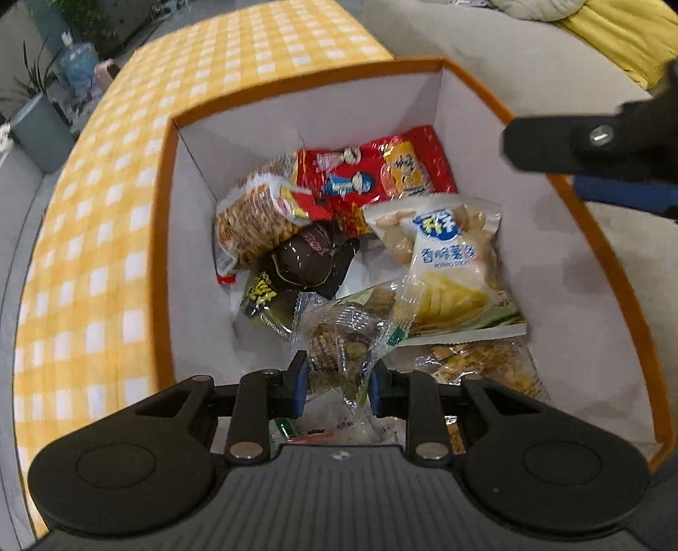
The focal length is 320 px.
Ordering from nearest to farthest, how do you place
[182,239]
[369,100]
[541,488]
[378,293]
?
[541,488]
[378,293]
[182,239]
[369,100]

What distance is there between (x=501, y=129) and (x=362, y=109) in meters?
0.106

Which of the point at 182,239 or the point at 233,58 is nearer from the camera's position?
the point at 182,239

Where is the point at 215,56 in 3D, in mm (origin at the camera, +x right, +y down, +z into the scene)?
(-235, -418, 440)

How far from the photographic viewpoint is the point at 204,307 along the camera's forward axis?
6.57 inches

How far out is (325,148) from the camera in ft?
0.780

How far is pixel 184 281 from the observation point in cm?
15.0

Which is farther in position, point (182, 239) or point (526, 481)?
point (182, 239)

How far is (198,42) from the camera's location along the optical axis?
1.630 ft

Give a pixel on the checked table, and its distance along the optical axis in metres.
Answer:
(106,212), 0.289 metres

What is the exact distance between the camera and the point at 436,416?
0.236 ft

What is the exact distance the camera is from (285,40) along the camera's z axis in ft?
1.442

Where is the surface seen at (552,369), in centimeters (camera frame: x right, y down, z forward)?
(14.0, 5.8, 17.0)

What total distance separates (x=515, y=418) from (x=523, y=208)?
0.151 meters

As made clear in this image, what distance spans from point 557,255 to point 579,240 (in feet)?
0.070

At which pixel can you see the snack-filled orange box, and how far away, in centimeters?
(163, 237), 13.9 centimeters

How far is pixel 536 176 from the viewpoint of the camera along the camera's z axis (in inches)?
5.87

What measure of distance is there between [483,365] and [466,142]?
0.160 metres

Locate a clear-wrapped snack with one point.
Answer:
(343, 339)

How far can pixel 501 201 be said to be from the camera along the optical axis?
19.2 centimetres
